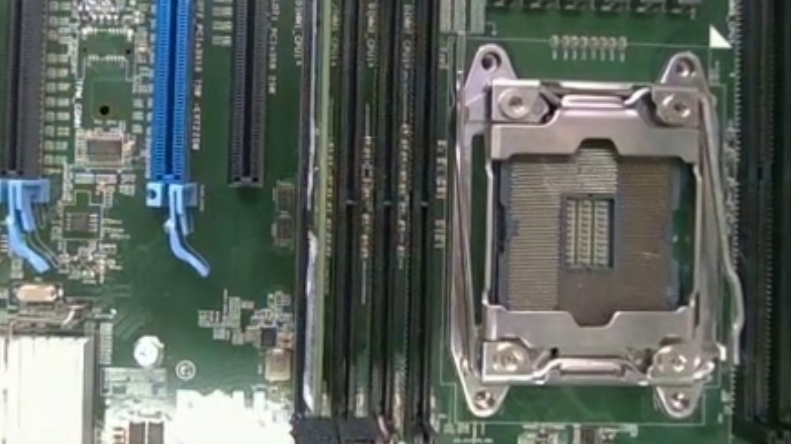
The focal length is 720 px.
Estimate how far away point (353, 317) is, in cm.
19.7
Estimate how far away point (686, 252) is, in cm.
20.0
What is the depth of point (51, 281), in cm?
19.7
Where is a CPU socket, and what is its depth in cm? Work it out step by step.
Pixel: (590, 246)
Endpoints: (594, 382), (597, 83)
Size in pixels = √((597 − 594)² + (382 − 83)²) = 299 px
Actual size ≈ 8.3 cm
Distance = focal length × actual size / size in pixels = 720 × 8.3 / 299 = 20.0 cm
